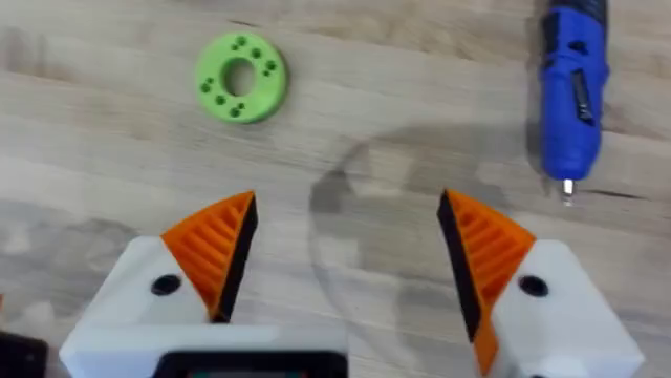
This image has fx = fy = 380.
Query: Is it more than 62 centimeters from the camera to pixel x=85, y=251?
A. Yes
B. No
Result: B.
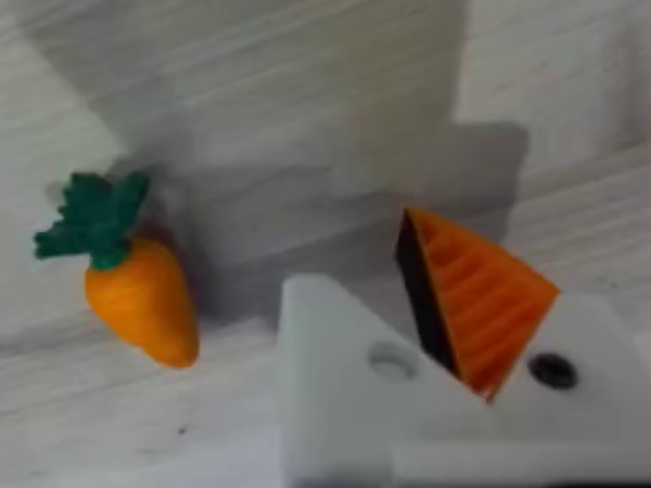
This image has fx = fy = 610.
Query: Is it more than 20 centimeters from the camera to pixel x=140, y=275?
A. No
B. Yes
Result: A.
